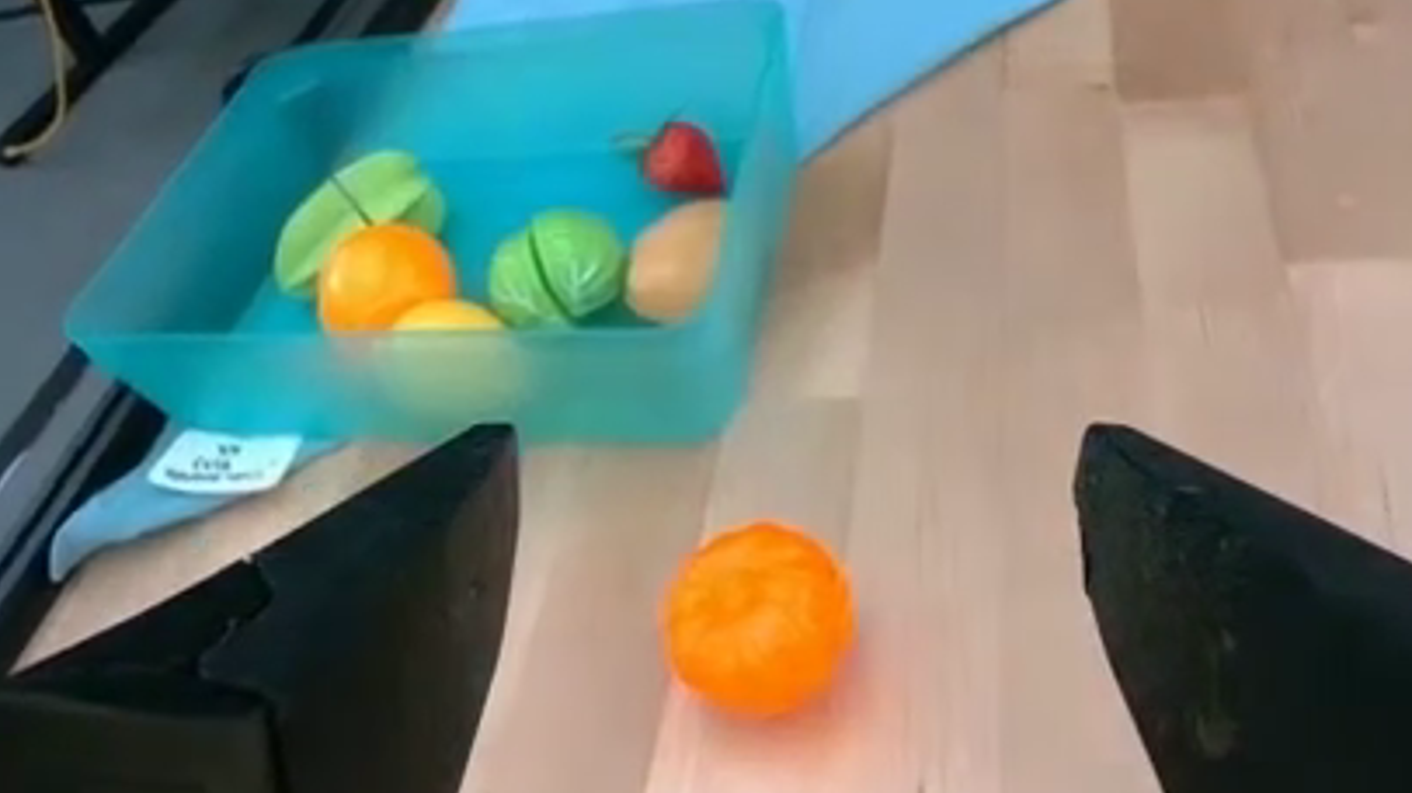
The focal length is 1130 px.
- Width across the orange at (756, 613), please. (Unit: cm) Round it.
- About 5 centimetres, judging by the image.
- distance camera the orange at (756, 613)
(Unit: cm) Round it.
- Close to 29 centimetres.
